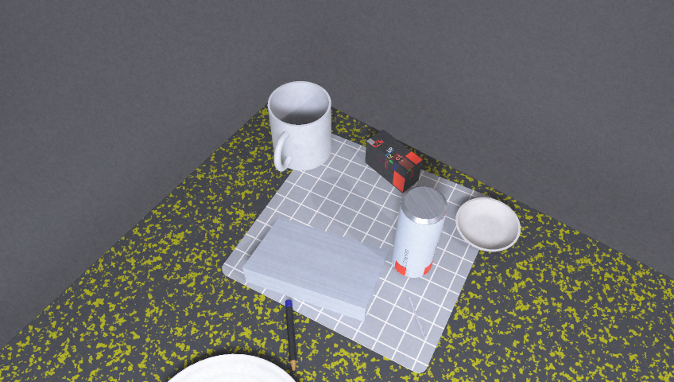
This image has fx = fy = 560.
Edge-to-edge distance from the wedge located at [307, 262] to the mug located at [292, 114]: 6 cm
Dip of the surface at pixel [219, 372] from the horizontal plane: 21°
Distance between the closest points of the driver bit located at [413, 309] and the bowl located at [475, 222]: 11 cm
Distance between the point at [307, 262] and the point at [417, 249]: 14 cm
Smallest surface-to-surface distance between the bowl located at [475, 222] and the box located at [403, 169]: 8 cm
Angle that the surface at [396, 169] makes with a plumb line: 1°
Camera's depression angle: 54°
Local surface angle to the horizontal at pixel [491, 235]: 0°
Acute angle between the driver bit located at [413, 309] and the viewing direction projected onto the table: 16°
